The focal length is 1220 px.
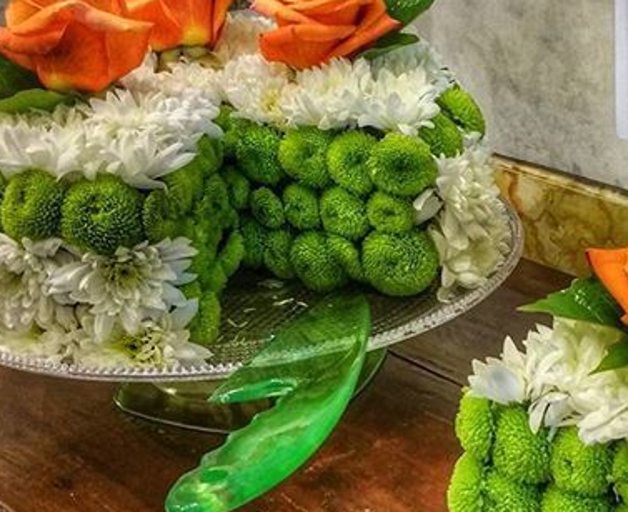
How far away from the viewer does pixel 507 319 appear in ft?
3.05

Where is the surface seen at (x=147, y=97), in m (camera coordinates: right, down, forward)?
(-0.10, -0.10, 0.75)

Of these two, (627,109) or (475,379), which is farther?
(627,109)

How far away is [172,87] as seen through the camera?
782mm

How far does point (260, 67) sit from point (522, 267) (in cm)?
31

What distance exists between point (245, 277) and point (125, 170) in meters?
0.17

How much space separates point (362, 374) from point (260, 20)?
0.90 ft

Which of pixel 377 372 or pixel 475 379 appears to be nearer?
pixel 475 379

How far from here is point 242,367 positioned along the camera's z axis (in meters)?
0.73

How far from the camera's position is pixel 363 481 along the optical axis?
74cm

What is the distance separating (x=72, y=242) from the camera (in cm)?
70

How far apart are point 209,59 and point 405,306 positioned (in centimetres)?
23

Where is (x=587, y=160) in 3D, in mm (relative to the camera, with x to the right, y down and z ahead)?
(218, -76, 968)

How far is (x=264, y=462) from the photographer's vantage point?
683mm

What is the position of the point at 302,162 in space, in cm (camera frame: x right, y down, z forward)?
(-1, -6, 78)

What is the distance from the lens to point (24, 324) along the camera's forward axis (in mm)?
728

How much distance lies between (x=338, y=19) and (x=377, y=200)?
125 mm

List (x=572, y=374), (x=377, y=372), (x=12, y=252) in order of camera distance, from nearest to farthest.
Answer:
1. (x=572, y=374)
2. (x=12, y=252)
3. (x=377, y=372)

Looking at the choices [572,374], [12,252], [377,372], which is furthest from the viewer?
[377,372]

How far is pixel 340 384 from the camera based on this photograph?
702 millimetres

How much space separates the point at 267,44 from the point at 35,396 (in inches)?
11.5

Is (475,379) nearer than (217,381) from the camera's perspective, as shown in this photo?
Yes

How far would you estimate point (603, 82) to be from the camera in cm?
93
